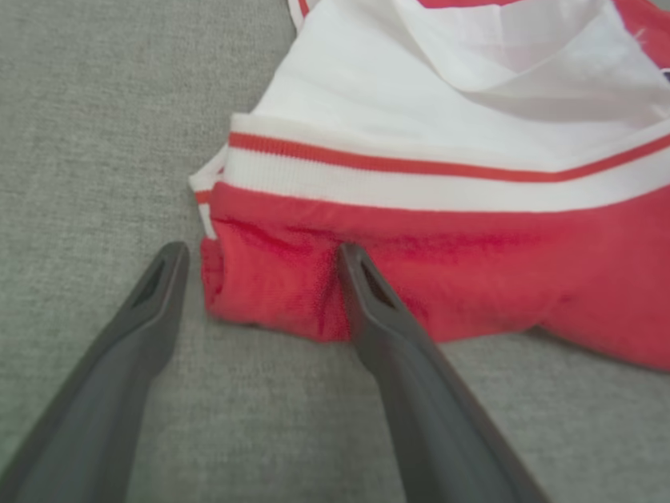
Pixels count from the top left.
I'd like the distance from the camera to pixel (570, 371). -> 0.114 meters
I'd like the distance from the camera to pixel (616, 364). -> 0.121 meters
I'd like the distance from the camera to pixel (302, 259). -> 0.100 meters
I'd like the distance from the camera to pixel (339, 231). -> 0.101 meters
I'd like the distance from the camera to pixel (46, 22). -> 0.116 meters
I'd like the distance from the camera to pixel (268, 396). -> 0.086 meters
